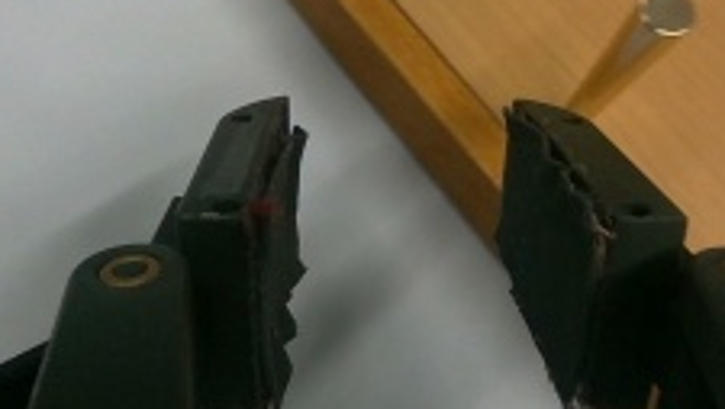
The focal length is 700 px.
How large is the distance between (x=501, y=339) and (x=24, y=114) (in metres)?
0.105

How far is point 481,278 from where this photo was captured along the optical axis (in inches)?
5.58

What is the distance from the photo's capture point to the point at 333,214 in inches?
5.58

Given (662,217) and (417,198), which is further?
(417,198)

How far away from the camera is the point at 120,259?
0.073m

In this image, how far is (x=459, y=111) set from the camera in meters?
0.137

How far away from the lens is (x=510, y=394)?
0.135 m

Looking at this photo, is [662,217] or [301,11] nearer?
[662,217]

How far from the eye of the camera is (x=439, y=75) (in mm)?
139

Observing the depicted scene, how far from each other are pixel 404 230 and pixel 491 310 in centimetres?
2.3

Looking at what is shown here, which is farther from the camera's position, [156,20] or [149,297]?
[156,20]

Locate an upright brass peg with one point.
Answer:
[636, 40]

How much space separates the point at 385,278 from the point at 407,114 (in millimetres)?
33

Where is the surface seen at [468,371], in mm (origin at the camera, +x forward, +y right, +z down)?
(135, 20, 31)

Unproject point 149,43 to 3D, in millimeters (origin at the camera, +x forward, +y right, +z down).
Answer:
(148, -46, -35)

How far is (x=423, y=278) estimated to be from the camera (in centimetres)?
14.0

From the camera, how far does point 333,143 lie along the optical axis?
0.147 meters

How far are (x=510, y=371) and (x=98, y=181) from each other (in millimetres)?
88
